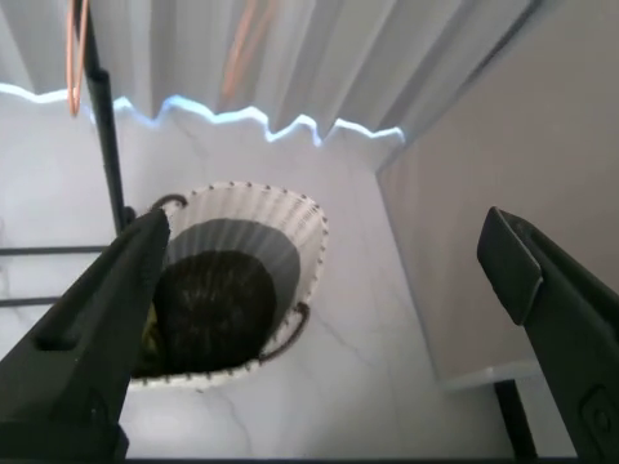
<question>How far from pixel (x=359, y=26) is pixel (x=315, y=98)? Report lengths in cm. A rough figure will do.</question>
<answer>31 cm</answer>
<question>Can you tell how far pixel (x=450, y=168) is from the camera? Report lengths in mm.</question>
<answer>1286 mm</answer>
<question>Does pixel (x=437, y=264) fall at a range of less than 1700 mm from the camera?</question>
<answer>Yes</answer>
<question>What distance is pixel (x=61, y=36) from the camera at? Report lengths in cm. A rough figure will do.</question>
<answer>112 cm</answer>
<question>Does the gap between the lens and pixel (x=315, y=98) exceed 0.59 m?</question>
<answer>Yes</answer>
